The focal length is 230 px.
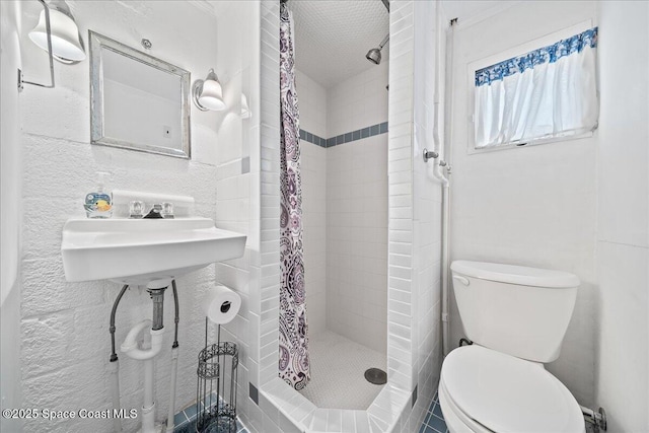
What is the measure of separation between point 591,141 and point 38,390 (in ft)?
8.48

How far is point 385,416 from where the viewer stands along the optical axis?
2.99 feet

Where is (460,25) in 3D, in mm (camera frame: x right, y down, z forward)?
(855, -1195, 1463)

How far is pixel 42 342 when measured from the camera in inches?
34.5

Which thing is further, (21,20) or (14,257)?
(21,20)

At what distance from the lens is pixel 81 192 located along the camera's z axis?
0.96 metres

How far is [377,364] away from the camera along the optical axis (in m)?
1.67

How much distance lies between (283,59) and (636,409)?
1.86 m

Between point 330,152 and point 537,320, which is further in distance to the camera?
point 330,152

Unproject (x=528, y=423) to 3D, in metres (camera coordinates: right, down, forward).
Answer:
(0.62, 0.62, 0.70)

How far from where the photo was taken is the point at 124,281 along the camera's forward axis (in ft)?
2.68

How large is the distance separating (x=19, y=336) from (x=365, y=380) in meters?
1.62

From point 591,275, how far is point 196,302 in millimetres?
2006

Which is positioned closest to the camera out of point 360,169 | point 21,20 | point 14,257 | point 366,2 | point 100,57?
point 14,257

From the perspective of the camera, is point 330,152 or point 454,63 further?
point 330,152

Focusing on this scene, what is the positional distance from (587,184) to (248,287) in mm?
1708

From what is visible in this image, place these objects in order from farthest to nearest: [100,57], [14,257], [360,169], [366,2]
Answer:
1. [360,169]
2. [366,2]
3. [100,57]
4. [14,257]

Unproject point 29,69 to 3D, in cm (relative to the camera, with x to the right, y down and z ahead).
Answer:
(-108, -54, 86)

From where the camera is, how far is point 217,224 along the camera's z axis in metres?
1.34

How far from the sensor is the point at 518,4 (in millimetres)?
1304

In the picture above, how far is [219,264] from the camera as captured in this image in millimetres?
1315

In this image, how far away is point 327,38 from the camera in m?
1.57

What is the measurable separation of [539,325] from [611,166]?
28.2 inches
